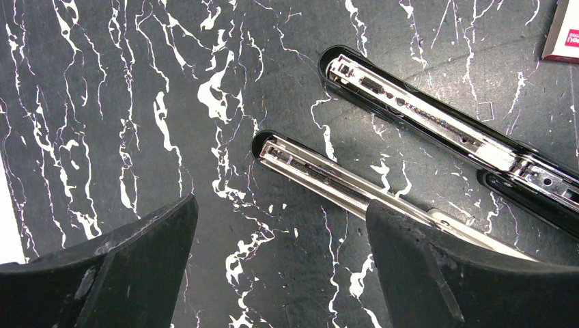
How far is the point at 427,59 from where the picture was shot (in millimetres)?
208

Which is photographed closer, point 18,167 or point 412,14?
point 412,14

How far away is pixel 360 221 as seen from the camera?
0.231m

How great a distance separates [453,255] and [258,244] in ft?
0.638

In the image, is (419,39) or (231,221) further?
(231,221)

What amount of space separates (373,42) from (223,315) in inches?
10.35

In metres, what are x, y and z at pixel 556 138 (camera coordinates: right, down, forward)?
(0.181, -0.019, 0.194)

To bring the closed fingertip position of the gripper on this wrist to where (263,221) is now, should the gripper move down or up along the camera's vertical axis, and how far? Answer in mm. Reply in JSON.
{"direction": "down", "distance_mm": 29}

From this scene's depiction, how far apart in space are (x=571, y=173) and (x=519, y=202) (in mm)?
34

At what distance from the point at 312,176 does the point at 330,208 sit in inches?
1.23

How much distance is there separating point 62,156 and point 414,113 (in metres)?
0.326

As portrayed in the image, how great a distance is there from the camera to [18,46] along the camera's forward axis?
11.57 inches

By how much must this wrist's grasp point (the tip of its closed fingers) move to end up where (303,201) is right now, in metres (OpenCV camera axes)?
(0.018, 0.010, 0.091)

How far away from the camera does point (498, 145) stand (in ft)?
0.595

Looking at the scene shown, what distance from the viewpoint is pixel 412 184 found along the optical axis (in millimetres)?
219

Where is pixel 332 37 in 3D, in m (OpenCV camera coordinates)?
(0.037, -0.098, 0.222)

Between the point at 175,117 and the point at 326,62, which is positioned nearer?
the point at 326,62

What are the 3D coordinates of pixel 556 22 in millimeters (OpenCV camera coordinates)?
(171, -91, 184)

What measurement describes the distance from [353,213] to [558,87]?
0.158m

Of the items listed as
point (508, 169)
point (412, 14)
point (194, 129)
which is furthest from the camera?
point (194, 129)

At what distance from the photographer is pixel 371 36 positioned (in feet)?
0.706

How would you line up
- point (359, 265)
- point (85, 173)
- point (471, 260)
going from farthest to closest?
point (85, 173) > point (359, 265) > point (471, 260)

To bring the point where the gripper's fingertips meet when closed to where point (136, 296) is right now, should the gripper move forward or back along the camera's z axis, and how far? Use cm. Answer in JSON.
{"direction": "back", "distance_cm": 6.0}

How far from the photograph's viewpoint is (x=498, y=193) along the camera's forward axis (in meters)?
0.201

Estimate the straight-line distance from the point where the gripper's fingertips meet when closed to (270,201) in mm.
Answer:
98

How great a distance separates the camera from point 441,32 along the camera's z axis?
0.670 ft

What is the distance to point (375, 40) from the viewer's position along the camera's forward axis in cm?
21.5
